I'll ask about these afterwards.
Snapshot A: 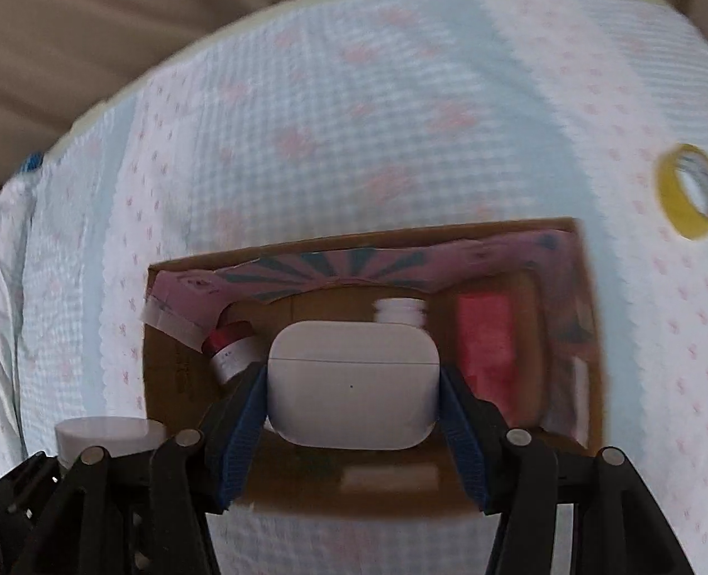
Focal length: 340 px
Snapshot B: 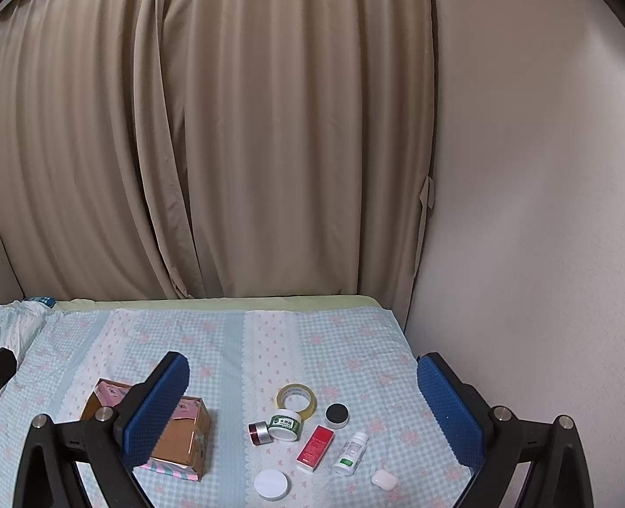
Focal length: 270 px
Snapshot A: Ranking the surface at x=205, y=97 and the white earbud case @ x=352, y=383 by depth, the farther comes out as the surface at x=205, y=97.
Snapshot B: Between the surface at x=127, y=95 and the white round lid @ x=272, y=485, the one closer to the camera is the white round lid @ x=272, y=485.
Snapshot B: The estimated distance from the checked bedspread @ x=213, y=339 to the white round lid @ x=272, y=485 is 47.6 centimetres.
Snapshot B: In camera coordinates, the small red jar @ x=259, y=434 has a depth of 45.2 centimetres.
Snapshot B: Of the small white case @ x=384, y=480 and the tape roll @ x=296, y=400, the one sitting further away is the tape roll.
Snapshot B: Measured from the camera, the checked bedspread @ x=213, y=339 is 73.7 centimetres away.
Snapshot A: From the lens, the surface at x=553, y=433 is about 18.7 centimetres away.
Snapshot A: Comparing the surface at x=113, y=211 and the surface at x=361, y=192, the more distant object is the surface at x=113, y=211.
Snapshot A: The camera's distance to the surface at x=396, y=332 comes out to 10.4 centimetres.
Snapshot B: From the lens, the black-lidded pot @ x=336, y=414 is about 49.8 centimetres away.
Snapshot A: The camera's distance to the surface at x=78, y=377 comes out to 33.8 centimetres.
